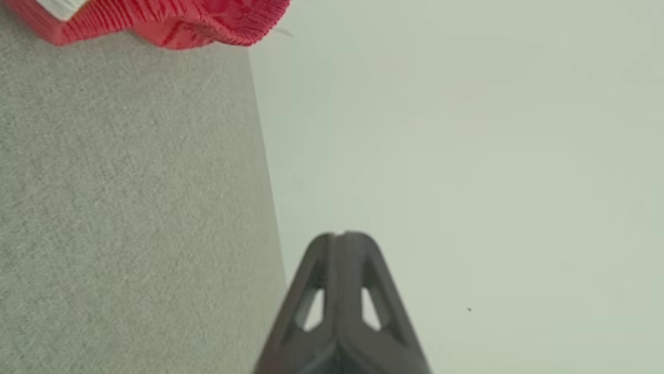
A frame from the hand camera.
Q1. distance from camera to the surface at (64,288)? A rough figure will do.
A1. approximately 211mm

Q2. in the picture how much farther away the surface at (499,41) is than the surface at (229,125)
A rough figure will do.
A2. approximately 205mm

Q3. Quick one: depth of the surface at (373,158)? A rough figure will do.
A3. approximately 664mm

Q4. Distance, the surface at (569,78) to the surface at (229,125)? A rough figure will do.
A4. approximately 368mm

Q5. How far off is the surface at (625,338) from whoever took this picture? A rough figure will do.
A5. approximately 735mm

